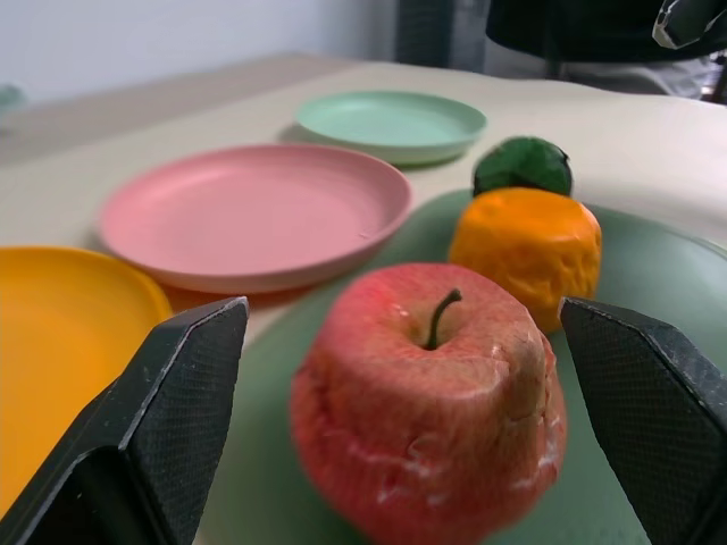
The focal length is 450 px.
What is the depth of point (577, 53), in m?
0.847
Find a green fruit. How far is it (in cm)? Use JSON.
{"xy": [526, 161], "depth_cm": 24.3}
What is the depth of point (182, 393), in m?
0.068
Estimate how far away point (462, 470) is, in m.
0.095
